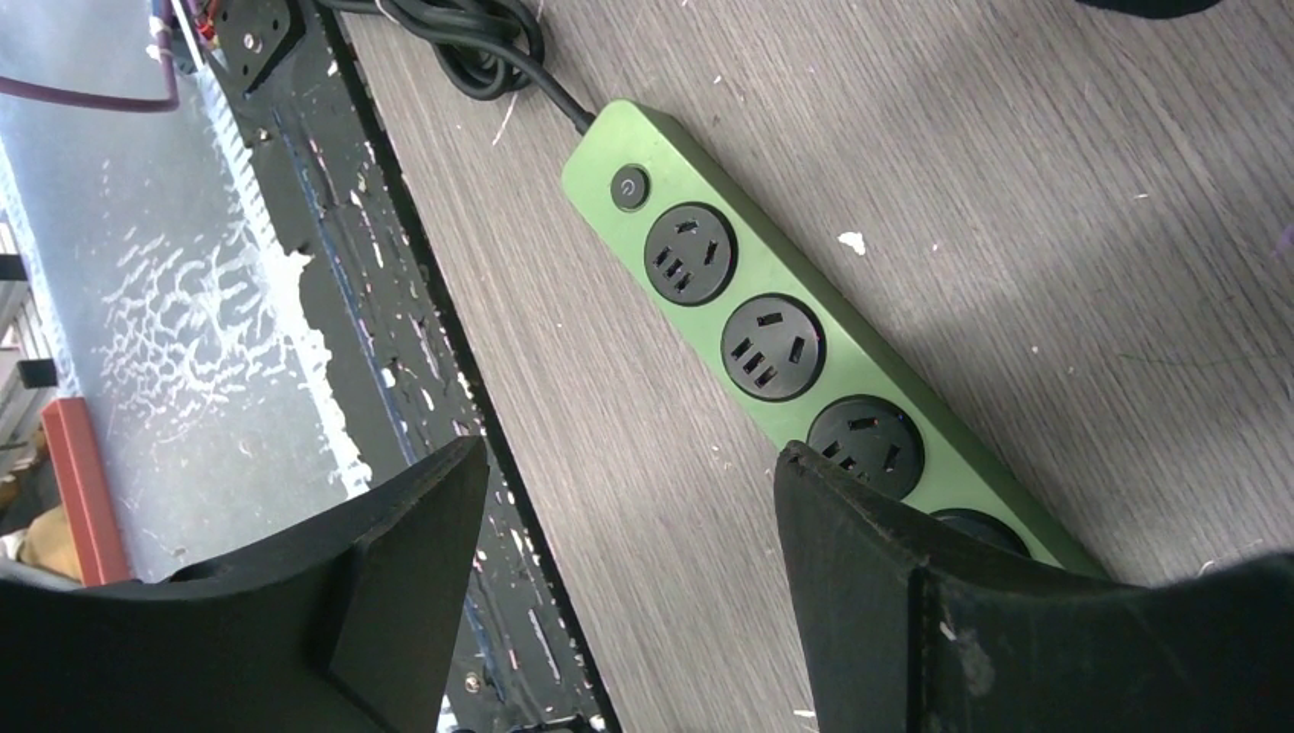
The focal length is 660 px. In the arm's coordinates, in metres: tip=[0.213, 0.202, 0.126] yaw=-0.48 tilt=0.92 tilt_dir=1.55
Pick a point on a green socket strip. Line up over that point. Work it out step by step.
Green socket strip: pixel (763, 336)
Spot straight below the gripper: (761, 409)
Offset right in the picture ≈ 0.001 m
Offset up in the picture ≈ 0.026 m
Picture right, in the arm's axes = (cos(yaw), sin(yaw)) = (cos(-0.48), sin(-0.48)) = (0.887, -0.462)
Picture up, in the arm's axes = (-sin(yaw), cos(yaw)) = (0.462, 0.887)
Move = offset right × picture right + offset up × picture up = 0.001 × (0.887, -0.462) + 0.026 × (0.462, 0.887) = (0.013, 0.023) m
New position = tip + move = (0.213, 0.202) + (0.013, 0.023) = (0.226, 0.225) m
Length of the move = √(0.013² + 0.023²) = 0.026 m
Already lined up (within 0.02 m)? 0.026 ≥ 0.02, so no
